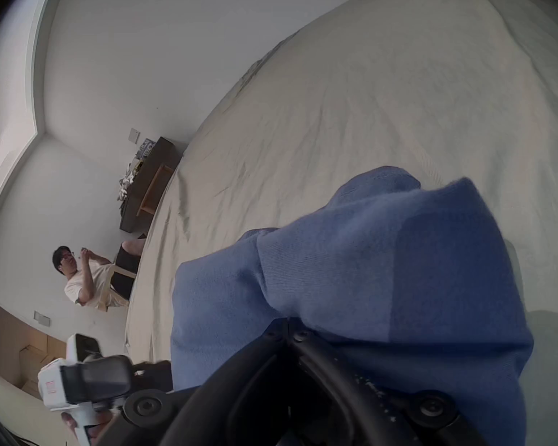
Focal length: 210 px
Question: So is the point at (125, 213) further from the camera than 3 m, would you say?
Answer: No.

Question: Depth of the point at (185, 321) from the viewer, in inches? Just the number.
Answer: 5.6

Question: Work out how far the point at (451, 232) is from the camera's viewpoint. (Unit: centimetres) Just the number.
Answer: 6.2

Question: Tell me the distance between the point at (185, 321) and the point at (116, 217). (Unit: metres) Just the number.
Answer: 2.442

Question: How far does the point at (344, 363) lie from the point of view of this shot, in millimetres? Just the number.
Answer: 60

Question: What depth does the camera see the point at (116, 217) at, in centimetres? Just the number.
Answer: 184.9

